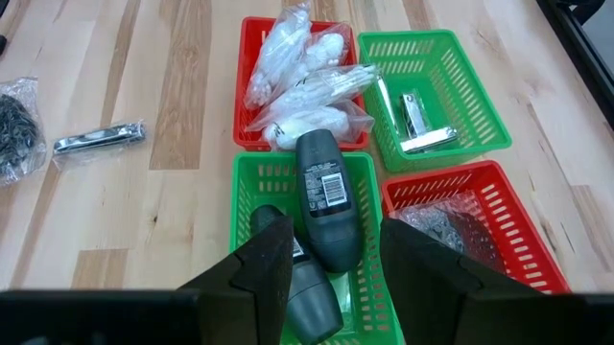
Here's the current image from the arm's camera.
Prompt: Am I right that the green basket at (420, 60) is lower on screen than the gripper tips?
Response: No.

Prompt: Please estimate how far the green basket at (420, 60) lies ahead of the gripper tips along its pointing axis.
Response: 29.5 centimetres ahead.

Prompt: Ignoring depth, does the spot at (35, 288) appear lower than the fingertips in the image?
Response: Yes.

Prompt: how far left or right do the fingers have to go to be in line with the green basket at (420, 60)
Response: 12.5 centimetres to the right, approximately.

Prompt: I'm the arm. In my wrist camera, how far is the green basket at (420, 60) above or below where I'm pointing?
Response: It's 5.4 centimetres up.

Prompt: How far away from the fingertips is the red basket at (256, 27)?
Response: Estimated at 27.9 centimetres.

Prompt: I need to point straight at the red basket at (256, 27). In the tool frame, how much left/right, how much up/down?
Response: You'd move 6.3 centimetres to the left and 8.7 centimetres up.

